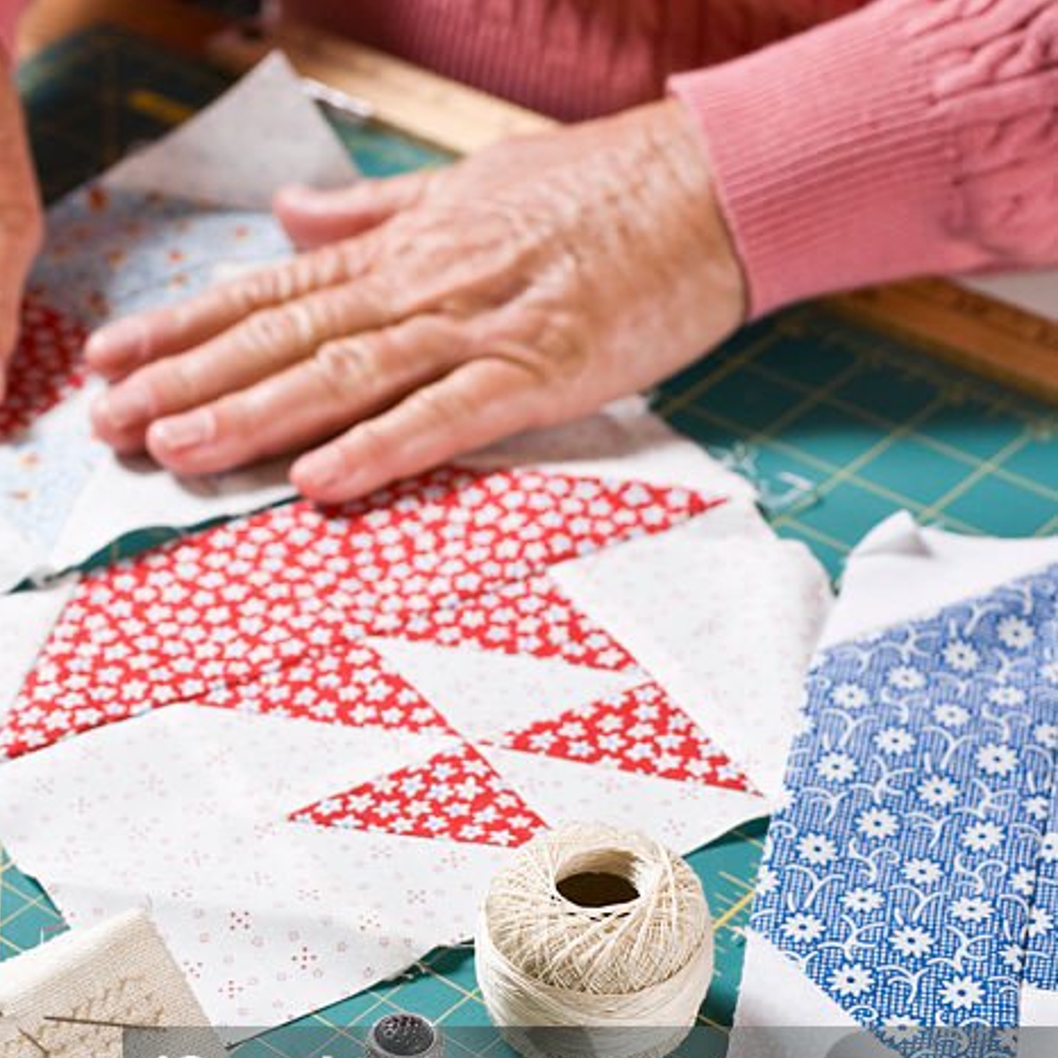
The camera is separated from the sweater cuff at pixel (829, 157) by 36 inches.
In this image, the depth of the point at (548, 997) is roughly 29 inches.
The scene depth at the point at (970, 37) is 36 inches.
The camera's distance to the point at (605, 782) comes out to 32 inches.
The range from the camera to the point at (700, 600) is 34 inches.
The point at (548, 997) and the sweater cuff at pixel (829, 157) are 11 inches apart.
